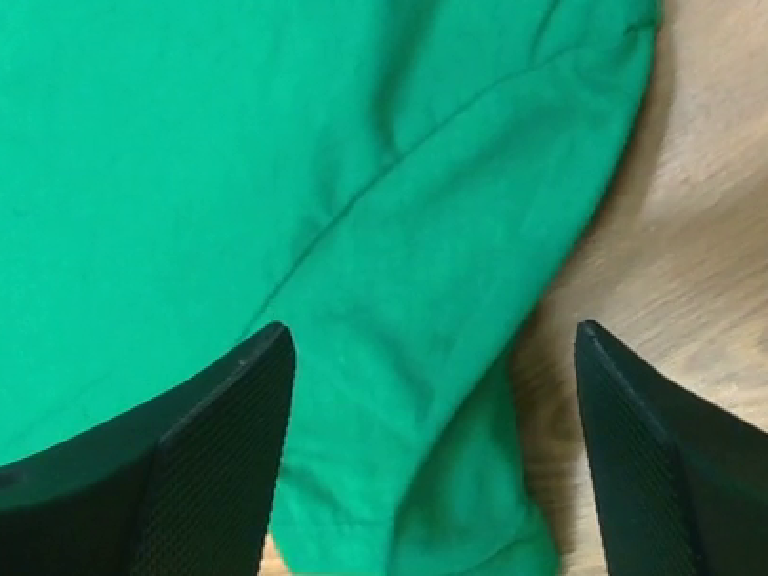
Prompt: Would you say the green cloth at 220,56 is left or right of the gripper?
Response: Left

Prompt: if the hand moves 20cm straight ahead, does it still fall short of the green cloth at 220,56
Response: No

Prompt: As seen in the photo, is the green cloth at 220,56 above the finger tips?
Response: Yes

